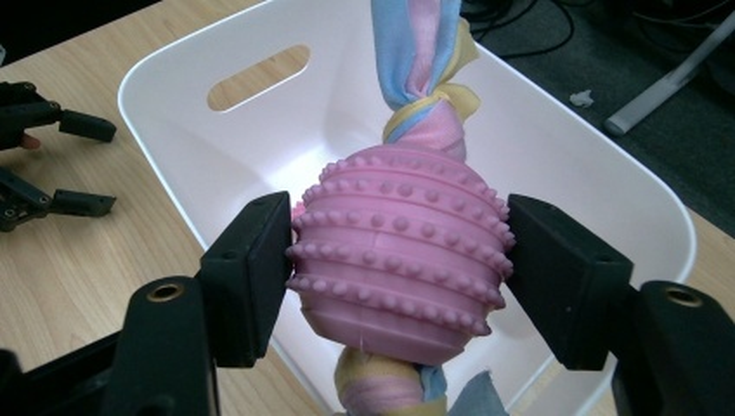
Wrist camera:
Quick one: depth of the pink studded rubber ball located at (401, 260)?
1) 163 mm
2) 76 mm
2
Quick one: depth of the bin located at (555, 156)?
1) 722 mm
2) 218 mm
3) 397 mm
2
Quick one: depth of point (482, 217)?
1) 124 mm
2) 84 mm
2
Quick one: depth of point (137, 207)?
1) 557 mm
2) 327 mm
2
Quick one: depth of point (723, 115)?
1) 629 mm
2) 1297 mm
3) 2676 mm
2
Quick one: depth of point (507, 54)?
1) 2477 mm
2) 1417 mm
2
